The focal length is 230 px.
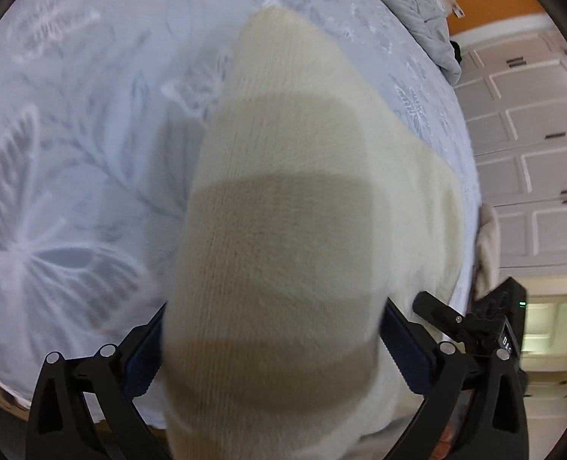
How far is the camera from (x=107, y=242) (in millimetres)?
89

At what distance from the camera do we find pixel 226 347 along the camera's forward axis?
67 mm

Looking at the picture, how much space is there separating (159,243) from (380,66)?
374 mm

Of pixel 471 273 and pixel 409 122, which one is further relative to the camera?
pixel 471 273

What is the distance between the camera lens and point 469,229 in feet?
1.62

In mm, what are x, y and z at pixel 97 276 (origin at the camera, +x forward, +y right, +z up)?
(84, -90, -22)

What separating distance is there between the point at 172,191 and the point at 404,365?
0.14 metres

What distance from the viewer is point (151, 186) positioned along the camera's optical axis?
104 millimetres

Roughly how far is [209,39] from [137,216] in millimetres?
139

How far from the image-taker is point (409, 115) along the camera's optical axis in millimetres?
298

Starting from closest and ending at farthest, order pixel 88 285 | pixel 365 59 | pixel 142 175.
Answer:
1. pixel 88 285
2. pixel 142 175
3. pixel 365 59

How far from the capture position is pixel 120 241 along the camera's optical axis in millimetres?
93

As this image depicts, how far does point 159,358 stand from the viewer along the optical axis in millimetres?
75

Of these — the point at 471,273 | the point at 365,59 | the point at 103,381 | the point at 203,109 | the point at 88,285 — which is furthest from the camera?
the point at 471,273

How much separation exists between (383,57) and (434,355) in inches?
16.84

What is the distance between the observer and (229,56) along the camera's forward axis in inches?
5.27

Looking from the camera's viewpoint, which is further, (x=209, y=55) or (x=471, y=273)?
(x=471, y=273)

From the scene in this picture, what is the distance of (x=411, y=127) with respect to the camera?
291mm

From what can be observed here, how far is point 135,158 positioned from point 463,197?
0.66 m

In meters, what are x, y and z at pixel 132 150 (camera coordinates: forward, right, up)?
(0.098, -0.078, 0.042)

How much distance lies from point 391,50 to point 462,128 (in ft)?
2.14

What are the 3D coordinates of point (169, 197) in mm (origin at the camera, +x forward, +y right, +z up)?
(111, -60, 17)

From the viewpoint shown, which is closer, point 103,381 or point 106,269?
point 103,381
